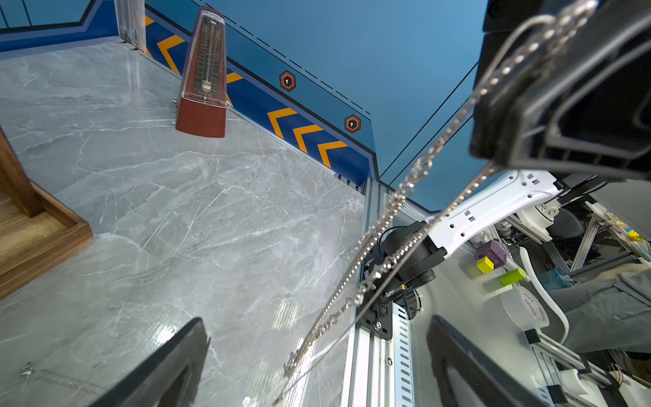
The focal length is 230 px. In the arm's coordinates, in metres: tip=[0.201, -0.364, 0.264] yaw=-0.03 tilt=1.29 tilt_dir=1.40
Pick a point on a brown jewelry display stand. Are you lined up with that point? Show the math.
Brown jewelry display stand: pixel (57, 225)
Where the gripper would land if lowered straight down: (218, 401)
Gap right in the picture ≈ -0.235 m
Gap up in the picture ≈ 0.145 m
Picture right, in the arm's axes = (cos(yaw), sin(yaw)) = (cos(-0.03), sin(-0.03)) = (1.000, -0.030)
Picture up, in the arm's axes = (-sin(yaw), cos(yaw)) = (0.030, 1.000)
Move = gap right × picture right + gap up × picture up = -0.235 × (1.000, -0.030) + 0.145 × (0.030, 1.000) = (-0.231, 0.152) m
New position = tip + move = (0.201, -0.364) + (-0.231, 0.152) = (-0.030, -0.212) m
Length of the move = √((-0.231)² + 0.152²) = 0.277 m
Lined up (within 0.02 m)? 0.277 ≥ 0.02, so no
